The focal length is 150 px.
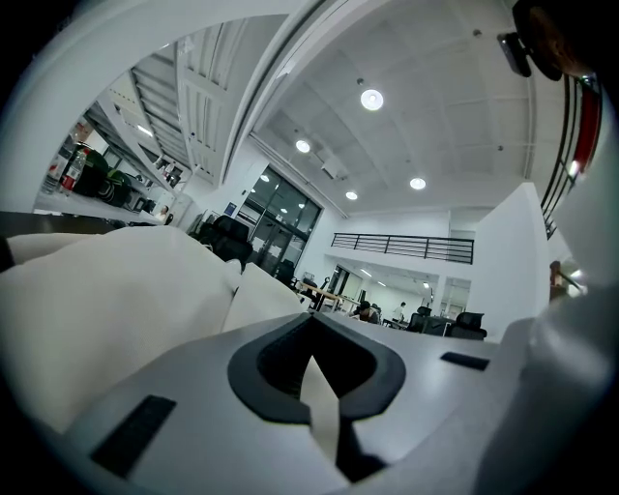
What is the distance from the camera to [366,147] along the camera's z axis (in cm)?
434.7

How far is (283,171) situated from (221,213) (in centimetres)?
303.8

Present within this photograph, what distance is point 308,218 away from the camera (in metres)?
6.920

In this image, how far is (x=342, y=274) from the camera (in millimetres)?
7067

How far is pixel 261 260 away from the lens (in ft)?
18.877

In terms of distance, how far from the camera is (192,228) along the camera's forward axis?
13.281 ft

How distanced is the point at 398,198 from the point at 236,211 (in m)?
6.528

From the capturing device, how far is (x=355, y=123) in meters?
3.757

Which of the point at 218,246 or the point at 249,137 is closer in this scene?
the point at 218,246

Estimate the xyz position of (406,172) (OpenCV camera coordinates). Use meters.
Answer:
(3.466, -2.528, 4.358)

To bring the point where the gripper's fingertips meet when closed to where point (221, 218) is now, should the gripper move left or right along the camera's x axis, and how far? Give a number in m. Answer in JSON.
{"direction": "left", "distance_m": 0.838}

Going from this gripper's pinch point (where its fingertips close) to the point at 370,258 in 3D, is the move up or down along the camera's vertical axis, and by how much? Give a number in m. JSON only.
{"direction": "down", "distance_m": 0.567}

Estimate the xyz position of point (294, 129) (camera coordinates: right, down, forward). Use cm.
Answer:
(-60.7, -439.2, 473.9)

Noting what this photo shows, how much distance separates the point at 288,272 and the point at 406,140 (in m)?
5.448

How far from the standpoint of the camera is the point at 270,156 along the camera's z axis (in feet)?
17.358

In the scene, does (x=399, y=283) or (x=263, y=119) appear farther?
(x=399, y=283)

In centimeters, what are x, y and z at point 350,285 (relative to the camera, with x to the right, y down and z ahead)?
(204.9, 219.1, 705.9)

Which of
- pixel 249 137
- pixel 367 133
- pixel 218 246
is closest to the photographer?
pixel 218 246

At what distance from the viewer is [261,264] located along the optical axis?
5.755 meters

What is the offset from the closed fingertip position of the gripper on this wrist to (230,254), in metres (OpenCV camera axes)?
(-0.710, 0.053, 1.074)

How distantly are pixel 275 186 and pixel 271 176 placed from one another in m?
0.449

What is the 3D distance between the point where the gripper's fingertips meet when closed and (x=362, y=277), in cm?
769.8

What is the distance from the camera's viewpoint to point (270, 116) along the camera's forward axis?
425.9 cm

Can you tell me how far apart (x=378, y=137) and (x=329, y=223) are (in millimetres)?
4303

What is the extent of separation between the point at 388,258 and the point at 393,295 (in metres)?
2.419

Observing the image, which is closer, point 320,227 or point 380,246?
point 380,246

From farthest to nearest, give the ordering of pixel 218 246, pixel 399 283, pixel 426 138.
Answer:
pixel 399 283
pixel 426 138
pixel 218 246
